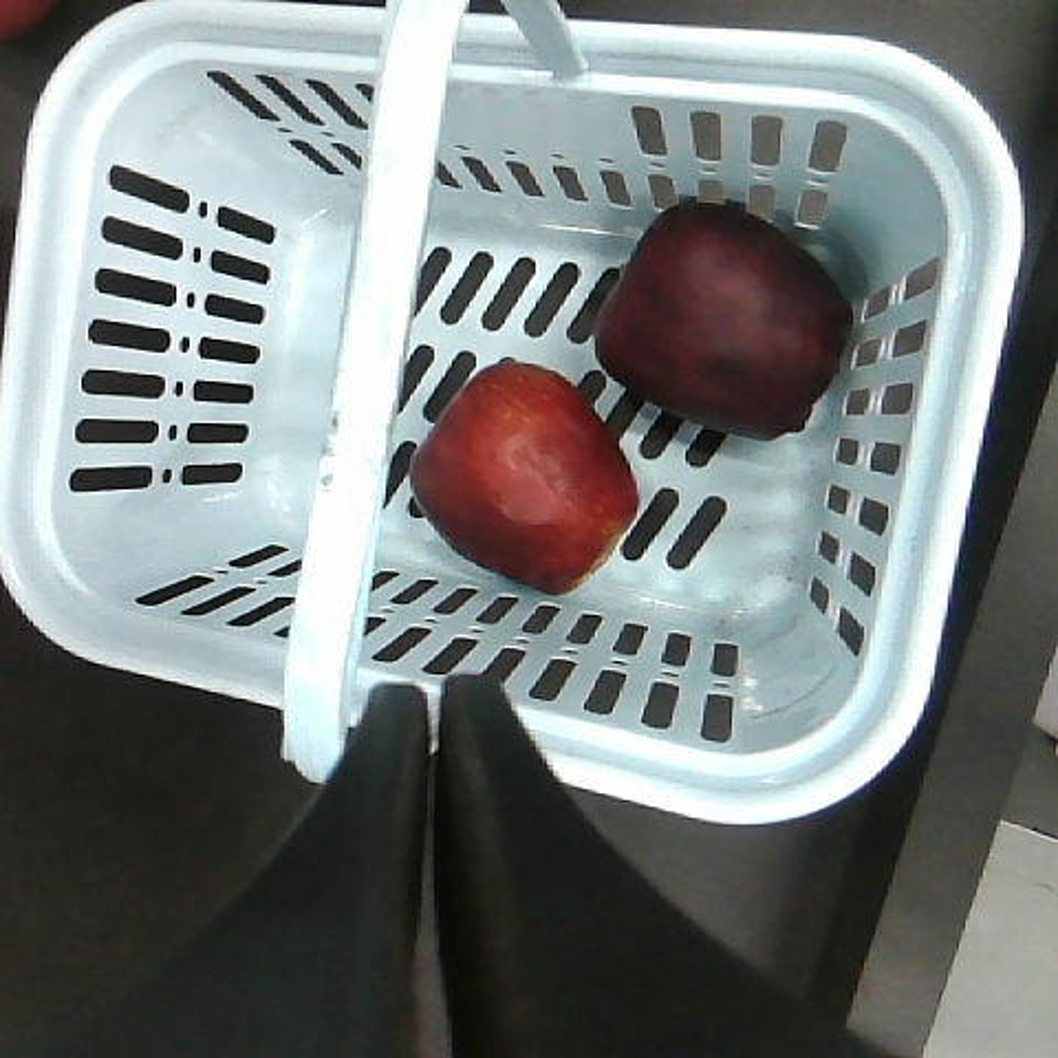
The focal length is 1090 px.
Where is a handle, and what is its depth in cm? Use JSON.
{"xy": [318, 706], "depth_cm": 14.3}
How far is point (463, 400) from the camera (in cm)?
37.3
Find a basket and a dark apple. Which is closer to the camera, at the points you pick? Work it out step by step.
Basket: pixel (289, 221), depth ≈ 43.7 cm
Dark apple: pixel (519, 474), depth ≈ 36.3 cm
Compare the depths: 36.3 < 43.7
Answer: dark apple
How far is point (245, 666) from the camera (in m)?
0.310
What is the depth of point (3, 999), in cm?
52.0
